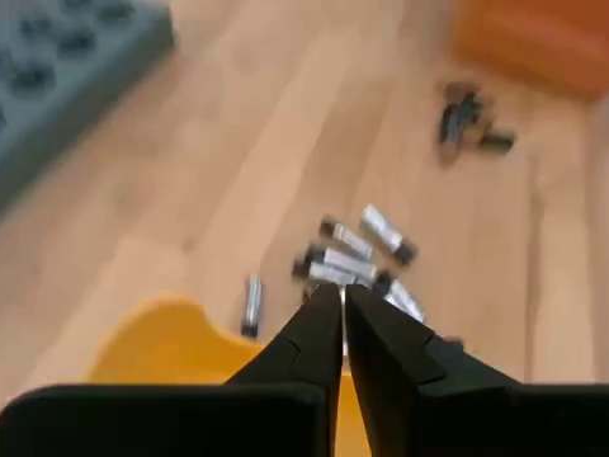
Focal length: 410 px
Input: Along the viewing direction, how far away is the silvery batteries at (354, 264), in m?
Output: 0.279 meters or so.
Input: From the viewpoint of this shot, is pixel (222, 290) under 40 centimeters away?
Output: Yes
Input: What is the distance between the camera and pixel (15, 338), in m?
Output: Roughly 0.236 meters.
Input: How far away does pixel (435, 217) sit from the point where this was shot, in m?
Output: The depth is 0.319 meters.
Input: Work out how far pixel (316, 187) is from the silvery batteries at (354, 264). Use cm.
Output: roughly 7.4 centimeters
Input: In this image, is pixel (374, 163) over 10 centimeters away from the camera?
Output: Yes
